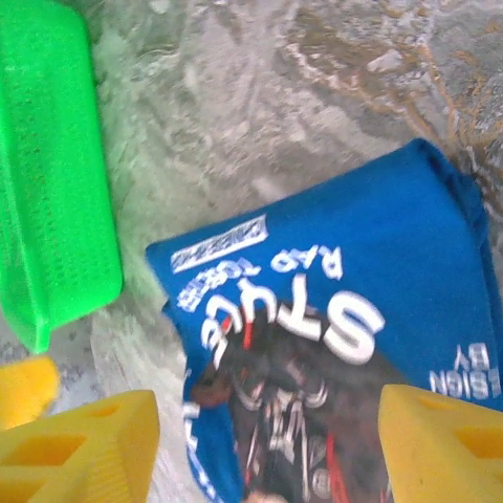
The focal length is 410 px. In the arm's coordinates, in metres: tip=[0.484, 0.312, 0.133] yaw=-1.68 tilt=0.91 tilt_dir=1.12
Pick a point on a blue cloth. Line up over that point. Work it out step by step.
Blue cloth: pixel (390, 233)
Where the gripper would land: (457, 318)
Offset right in the image ~ -0.024 m
Offset up in the image ~ 0.031 m
Image right, in the arm's axes = (cos(yaw), sin(yaw)) = (cos(-1.68), sin(-1.68)) = (-0.109, -0.994)
Image up, in the arm's axes = (-sin(yaw), cos(yaw)) = (0.994, -0.109)
Move = offset right * image right + offset up * image up = -0.024 * (-0.109, -0.994) + 0.031 * (0.994, -0.109) = (0.033, 0.020) m
Goal = tip + move = (0.484, 0.312) + (0.033, 0.020) = (0.517, 0.332) m
Length of the move = sqrt(0.033**2 + 0.020**2) = 0.039 m
Lined up already (within 0.02 m)? 0.039 >= 0.02, so no
